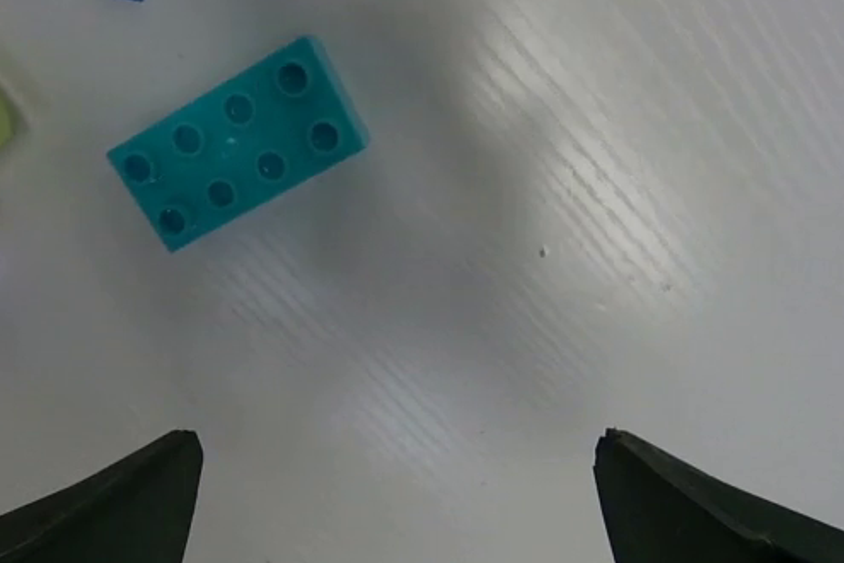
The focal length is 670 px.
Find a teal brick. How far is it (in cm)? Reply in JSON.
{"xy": [239, 140], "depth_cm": 17.3}
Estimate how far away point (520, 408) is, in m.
0.23
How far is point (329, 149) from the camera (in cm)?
17.4
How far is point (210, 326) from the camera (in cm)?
21.7
